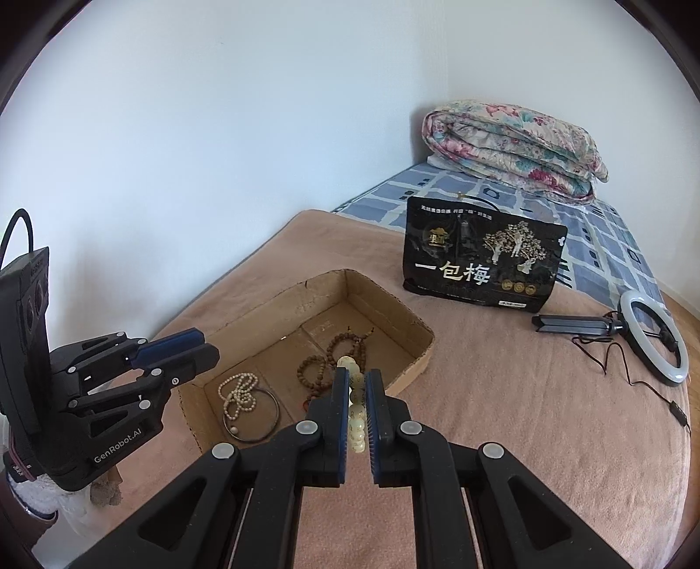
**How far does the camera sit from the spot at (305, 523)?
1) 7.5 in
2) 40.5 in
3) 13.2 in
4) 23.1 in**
1

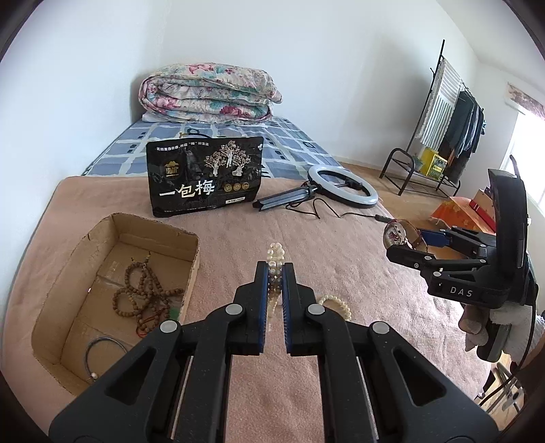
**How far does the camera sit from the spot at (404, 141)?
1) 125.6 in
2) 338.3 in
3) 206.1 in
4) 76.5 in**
4

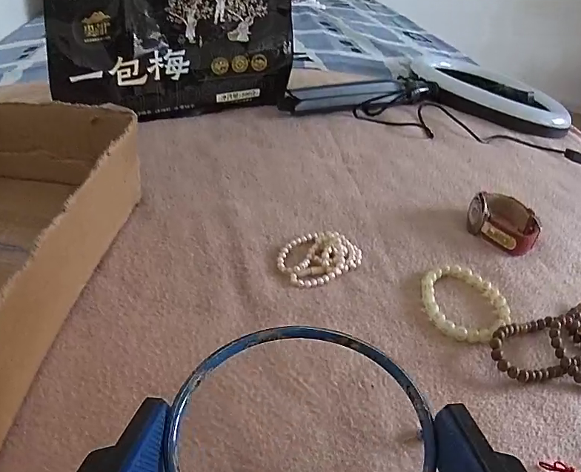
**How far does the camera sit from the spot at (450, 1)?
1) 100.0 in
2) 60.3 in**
2

